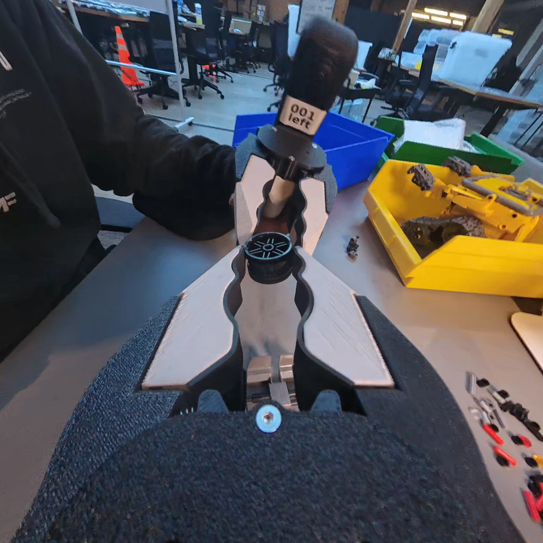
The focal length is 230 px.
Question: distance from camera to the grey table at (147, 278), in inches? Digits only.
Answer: 11.0

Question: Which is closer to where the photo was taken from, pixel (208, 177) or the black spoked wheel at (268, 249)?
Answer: black spoked wheel at (268, 249)

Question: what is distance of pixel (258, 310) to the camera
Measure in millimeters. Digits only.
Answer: 271

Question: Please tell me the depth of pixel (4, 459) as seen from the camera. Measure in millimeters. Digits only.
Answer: 158

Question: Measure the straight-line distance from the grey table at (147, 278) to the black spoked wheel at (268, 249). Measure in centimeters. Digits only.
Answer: 20.6

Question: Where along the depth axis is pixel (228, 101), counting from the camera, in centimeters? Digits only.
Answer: 367.5

